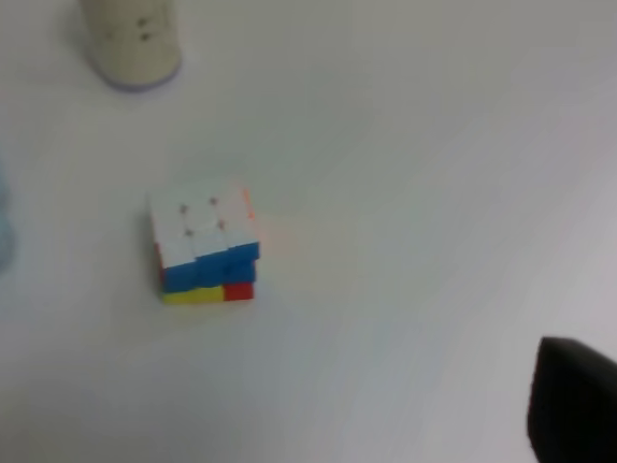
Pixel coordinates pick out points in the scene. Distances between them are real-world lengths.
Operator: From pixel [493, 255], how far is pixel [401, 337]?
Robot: About 96 mm
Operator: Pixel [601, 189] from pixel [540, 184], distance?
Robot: About 45 mm
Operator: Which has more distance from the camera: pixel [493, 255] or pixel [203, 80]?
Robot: Pixel [203, 80]
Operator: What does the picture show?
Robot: A small puzzle cube with white, blue, yellow and red parts sits on a pale surface, with a beige rounded object at the top left, part of something light blue at the left edge and a dark shape at the lower right.
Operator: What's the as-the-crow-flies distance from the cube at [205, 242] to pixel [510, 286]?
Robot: About 207 mm
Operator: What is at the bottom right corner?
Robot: It is a dark, rounded shape, probably part of the gripper.
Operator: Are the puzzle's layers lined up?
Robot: No, the bottom layer is turned out of line with the top.
